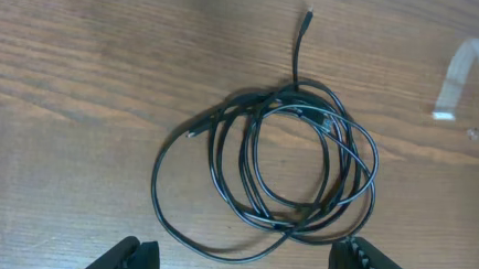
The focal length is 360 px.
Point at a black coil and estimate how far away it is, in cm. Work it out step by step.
Location: (290, 101)
Opposite edges: (191, 248), (345, 110)
Apparent size = √((345 - 191)² + (248 - 110)²) = 207 px
Physical size ≈ 22.5 cm
Distance from the camera = focal length · physical size / apparent size = 360 · 22.5 / 207 = 39.1 cm
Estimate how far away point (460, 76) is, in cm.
48.5
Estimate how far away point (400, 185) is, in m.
0.43
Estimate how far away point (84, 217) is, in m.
0.32
